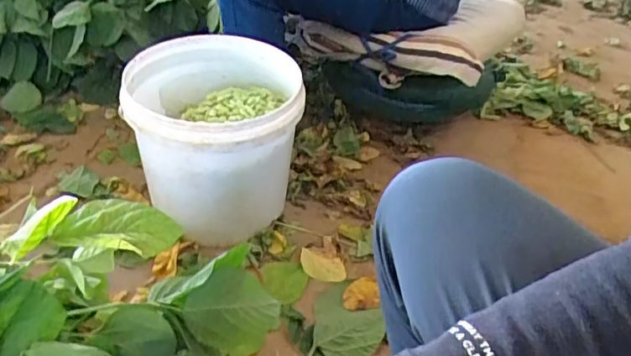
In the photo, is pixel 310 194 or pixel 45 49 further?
pixel 45 49

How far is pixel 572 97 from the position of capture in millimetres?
1311

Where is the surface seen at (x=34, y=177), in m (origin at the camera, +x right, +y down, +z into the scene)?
(-0.508, -0.001, 1.011)

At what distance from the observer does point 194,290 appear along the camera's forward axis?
539mm

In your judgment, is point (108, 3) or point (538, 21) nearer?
point (108, 3)

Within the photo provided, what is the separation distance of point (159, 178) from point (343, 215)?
33.8 cm

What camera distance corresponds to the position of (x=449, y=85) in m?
1.04

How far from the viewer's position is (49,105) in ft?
3.86

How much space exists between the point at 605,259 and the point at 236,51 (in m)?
0.76

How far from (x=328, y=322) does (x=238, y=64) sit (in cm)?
46.6

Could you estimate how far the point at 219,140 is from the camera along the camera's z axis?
2.495 ft

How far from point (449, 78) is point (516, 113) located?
1.099ft

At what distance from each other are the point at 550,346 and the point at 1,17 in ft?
4.01

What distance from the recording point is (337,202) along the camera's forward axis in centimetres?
103.3

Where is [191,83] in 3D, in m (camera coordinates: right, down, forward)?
(-0.219, -0.167, 0.987)

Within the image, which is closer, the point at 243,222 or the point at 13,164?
the point at 243,222

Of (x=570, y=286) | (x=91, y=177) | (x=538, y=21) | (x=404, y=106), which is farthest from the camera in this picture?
(x=538, y=21)

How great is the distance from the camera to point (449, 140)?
3.898 feet

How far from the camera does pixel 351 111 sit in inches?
46.26

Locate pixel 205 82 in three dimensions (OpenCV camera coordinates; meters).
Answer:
(-0.196, -0.169, 0.992)

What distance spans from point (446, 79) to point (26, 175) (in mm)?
784

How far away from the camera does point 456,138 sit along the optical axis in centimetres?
118.0

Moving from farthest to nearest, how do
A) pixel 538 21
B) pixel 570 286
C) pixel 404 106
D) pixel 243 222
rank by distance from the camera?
pixel 538 21
pixel 404 106
pixel 243 222
pixel 570 286
